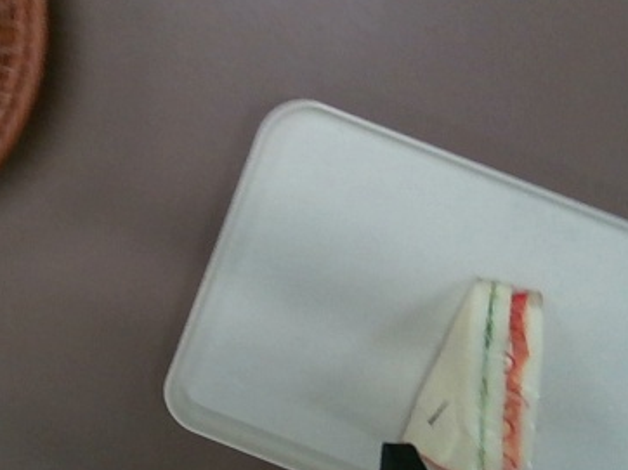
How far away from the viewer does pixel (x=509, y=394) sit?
Close to 44.3 centimetres.
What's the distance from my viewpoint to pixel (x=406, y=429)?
Around 52.0 centimetres.
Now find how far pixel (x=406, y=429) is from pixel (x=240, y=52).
Close to 30.4 centimetres.
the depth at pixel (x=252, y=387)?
Close to 51.5 centimetres.
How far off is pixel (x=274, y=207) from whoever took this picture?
It's roughly 48.6 centimetres from the lens.
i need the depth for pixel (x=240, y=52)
About 46.5 centimetres.
